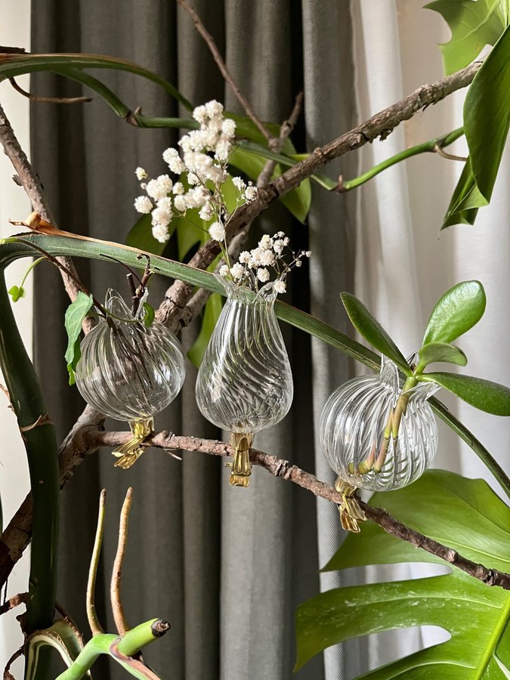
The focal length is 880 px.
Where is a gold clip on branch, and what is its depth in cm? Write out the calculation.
Pixel: (349, 507)
Edges: (341, 477), (355, 533)
Size in pixels = √((355 − 341)² + (533 − 477)²) = 58 px
Actual size ≈ 3.3 cm
Distance from the camera = focal length × actual size / size in pixels = 880 × 3.3 / 58 = 50.1 cm
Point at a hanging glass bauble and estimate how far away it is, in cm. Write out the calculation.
Pixel: (245, 372)
Edges: (239, 485), (248, 289)
Size in pixels = √((248 − 239)² + (485 − 289)²) = 196 px
Actual size ≈ 11.6 cm
Distance from the camera = focal length × actual size / size in pixels = 880 × 11.6 / 196 = 52.1 cm
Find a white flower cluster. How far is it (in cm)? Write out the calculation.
Pixel: (196, 175)
Edges: (159, 240), (227, 118)
Size in pixels = √((227 − 159)² + (240 − 118)²) = 140 px
Actual size ≈ 8.1 cm
Distance from the camera = focal length × actual size / size in pixels = 880 × 8.1 / 140 = 50.9 cm
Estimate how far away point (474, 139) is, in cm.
46.2
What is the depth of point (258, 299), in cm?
51.2
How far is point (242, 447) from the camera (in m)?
0.524
